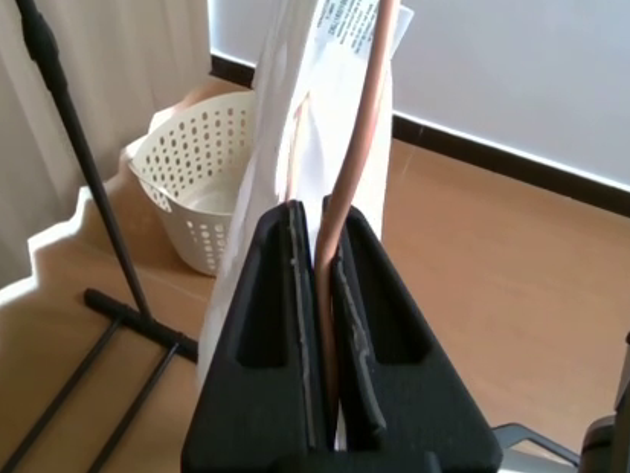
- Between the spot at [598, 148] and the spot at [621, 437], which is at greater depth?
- The spot at [598, 148]
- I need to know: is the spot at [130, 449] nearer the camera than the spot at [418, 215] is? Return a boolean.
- True
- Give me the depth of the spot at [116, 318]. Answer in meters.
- 1.20 m
